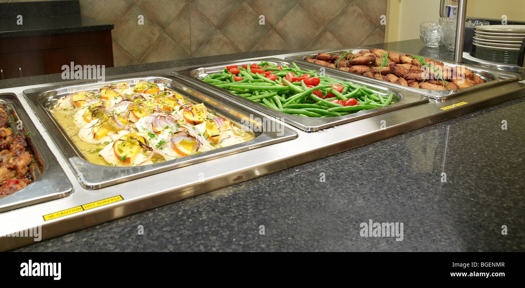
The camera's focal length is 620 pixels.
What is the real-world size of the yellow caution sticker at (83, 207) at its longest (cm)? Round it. 10 centimeters
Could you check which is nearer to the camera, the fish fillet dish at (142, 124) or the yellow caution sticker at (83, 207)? the yellow caution sticker
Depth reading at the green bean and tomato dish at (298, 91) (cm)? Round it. 119 centimeters
